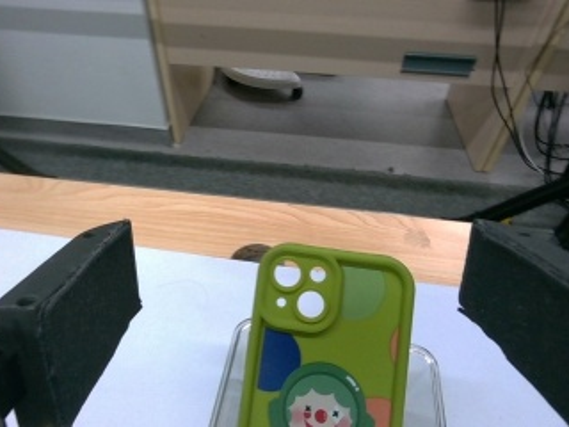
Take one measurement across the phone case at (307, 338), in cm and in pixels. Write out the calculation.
Actual size ≈ 7.4 cm
Edges: (252, 333), (408, 348)
Apparent size = √((408 - 252)² + (348 - 333)²) = 157 px
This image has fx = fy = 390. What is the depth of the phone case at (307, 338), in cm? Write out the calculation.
Distance from the camera = focal length · actual size / apparent size = 390 · 7.4 / 157 = 18.4 cm
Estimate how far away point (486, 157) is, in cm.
140.3
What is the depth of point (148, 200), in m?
0.41
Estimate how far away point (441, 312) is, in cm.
28.7
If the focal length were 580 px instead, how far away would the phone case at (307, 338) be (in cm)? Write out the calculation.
Distance from the camera = focal length · actual size / apparent size = 580 · 7.4 / 157 = 27.3 cm
